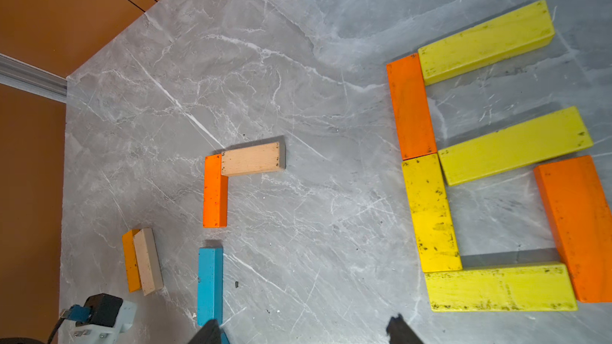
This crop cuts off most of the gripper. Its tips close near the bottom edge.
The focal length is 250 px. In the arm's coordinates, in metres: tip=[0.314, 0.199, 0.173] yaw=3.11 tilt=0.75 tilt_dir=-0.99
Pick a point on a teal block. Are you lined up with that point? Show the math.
Teal block: pixel (210, 285)
Spot straight below the gripper: (386, 269)
Error right in the picture ≈ -0.209 m
Error up in the picture ≈ -0.033 m
Picture right, in the arm's axes = (cos(yaw), sin(yaw)) = (cos(3.11), sin(3.11)) = (-1.000, 0.032)
Picture up, in the arm's axes = (-sin(yaw), cos(yaw)) = (-0.032, -1.000)
Move = error right × picture right + error up × picture up = -0.209 × (-1.000, 0.032) + (-0.033) × (-0.032, -1.000) = (0.210, 0.026) m
Goal = tip + move = (0.314, 0.199) + (0.210, 0.026) = (0.524, 0.225) m
Length of the move = √(0.210² + 0.026²) = 0.212 m
Lined up (within 0.02 m)? 0.212 ≥ 0.02, so no
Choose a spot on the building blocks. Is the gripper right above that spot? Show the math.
Building blocks: pixel (430, 211)
Spot straight below the gripper: (386, 269)
Error right in the picture ≈ 0.039 m
Error up in the picture ≈ 0.049 m
Picture right, in the arm's axes = (cos(yaw), sin(yaw)) = (cos(3.11), sin(3.11)) = (-1.000, 0.032)
Picture up, in the arm's axes = (-sin(yaw), cos(yaw)) = (-0.032, -1.000)
Move = error right × picture right + error up × picture up = 0.039 × (-1.000, 0.032) + 0.049 × (-0.032, -1.000) = (-0.041, -0.048) m
Goal = tip + move = (0.314, 0.199) + (-0.041, -0.048) = (0.273, 0.151) m
Length of the move = √((-0.041)² + (-0.048)²) = 0.063 m
Lined up (within 0.02 m)? 0.063 ≥ 0.02, so no
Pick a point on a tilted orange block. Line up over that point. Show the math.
Tilted orange block: pixel (585, 229)
Spot straight below the gripper: (386, 269)
Error right in the picture ≈ 0.132 m
Error up in the picture ≈ 0.037 m
Picture right, in the arm's axes = (cos(yaw), sin(yaw)) = (cos(3.11), sin(3.11)) = (-1.000, 0.032)
Picture up, in the arm's axes = (-sin(yaw), cos(yaw)) = (-0.032, -1.000)
Move = error right × picture right + error up × picture up = 0.132 × (-1.000, 0.032) + 0.037 × (-0.032, -1.000) = (-0.133, -0.033) m
Goal = tip + move = (0.314, 0.199) + (-0.133, -0.033) = (0.181, 0.166) m
Length of the move = √((-0.133)² + (-0.033)²) = 0.137 m
Lined up before the move (within 0.02 m)? 0.137 ≥ 0.02, so no
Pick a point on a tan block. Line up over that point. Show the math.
Tan block: pixel (251, 159)
Spot straight below the gripper: (386, 269)
Error right in the picture ≈ -0.152 m
Error up in the picture ≈ 0.110 m
Picture right, in the arm's axes = (cos(yaw), sin(yaw)) = (cos(3.11), sin(3.11)) = (-1.000, 0.032)
Picture up, in the arm's axes = (-sin(yaw), cos(yaw)) = (-0.032, -1.000)
Move = error right × picture right + error up × picture up = -0.152 × (-1.000, 0.032) + 0.110 × (-0.032, -1.000) = (0.148, -0.115) m
Goal = tip + move = (0.314, 0.199) + (0.148, -0.115) = (0.462, 0.084) m
Length of the move = √(0.148² + (-0.115)²) = 0.187 m
Lined up before the move (within 0.02 m)? 0.187 ≥ 0.02, so no
